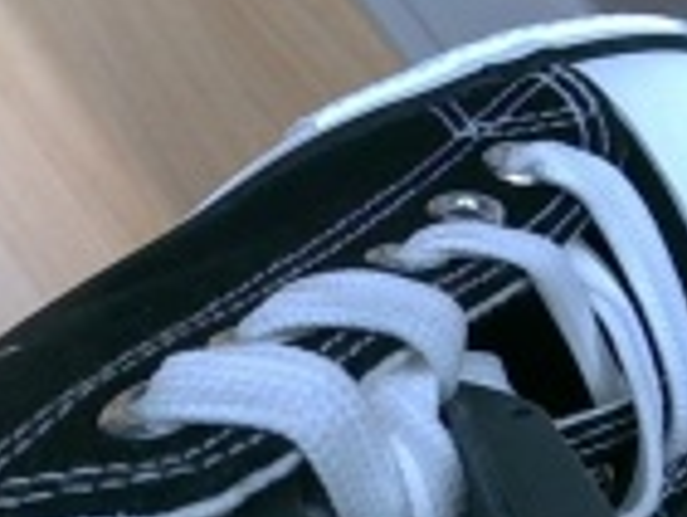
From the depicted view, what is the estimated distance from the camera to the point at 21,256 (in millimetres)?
333

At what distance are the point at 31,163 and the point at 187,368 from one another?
261 millimetres

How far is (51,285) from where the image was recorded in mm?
333

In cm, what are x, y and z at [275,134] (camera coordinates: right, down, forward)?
(-2.2, -3.9, 34.4)

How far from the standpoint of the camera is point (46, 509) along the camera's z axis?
85mm

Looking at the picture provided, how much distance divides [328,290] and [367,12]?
251 millimetres

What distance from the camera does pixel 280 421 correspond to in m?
0.091

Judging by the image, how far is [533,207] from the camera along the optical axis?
13.4 centimetres

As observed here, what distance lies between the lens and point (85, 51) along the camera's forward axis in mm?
344

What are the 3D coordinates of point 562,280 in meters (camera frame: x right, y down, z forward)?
(0.026, 0.003, 0.128)

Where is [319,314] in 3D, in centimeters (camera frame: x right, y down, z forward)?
(-0.3, 0.6, 10.5)

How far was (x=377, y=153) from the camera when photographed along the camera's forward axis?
13.6 centimetres

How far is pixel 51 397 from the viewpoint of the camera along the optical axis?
9.3cm

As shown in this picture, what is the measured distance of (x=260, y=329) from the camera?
0.342 feet

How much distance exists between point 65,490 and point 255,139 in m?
0.264
